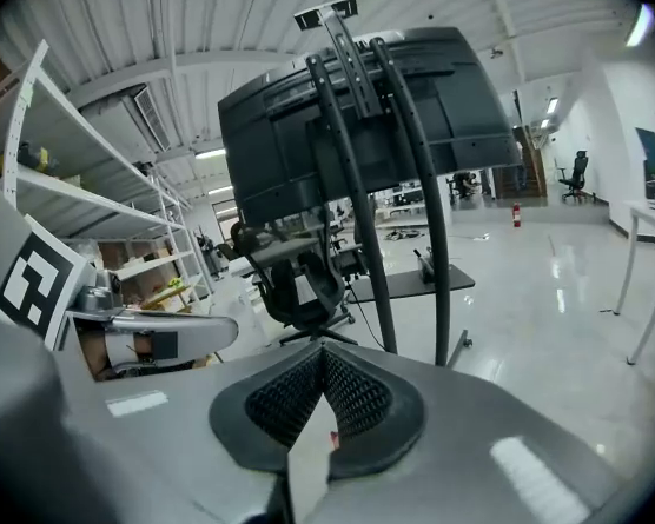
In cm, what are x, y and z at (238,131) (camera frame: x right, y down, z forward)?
(-39.3, -57.8, 62.7)

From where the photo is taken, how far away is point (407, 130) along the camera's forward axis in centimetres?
41.0

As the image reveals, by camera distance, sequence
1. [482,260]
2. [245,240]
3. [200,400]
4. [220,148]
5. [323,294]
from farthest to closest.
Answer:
[220,148]
[482,260]
[323,294]
[245,240]
[200,400]

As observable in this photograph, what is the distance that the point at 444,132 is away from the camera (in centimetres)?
44.3

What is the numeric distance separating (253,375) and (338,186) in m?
0.588

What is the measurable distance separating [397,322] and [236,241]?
4.077 ft

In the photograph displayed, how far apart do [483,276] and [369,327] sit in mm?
1228

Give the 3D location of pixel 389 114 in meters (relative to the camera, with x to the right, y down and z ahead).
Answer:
(0.203, -0.474, 0.458)

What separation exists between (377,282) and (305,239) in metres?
0.545

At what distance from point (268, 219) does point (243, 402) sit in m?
0.696

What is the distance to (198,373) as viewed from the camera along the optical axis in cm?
5.4

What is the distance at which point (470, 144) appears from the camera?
428mm

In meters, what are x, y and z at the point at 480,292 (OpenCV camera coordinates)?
(1.280, 0.268, 1.235)

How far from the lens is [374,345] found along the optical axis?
1160 mm

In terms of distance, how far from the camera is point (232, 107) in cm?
60.1

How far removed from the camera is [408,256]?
256.3 cm

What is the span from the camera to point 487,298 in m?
1.140

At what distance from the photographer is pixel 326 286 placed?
1047 mm

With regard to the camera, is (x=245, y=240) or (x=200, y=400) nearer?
(x=200, y=400)

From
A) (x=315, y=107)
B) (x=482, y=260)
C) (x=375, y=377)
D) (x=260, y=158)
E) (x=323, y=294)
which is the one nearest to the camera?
(x=375, y=377)

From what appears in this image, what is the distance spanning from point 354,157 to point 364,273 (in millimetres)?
1163

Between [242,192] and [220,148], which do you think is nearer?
[242,192]

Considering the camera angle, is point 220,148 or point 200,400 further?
point 220,148
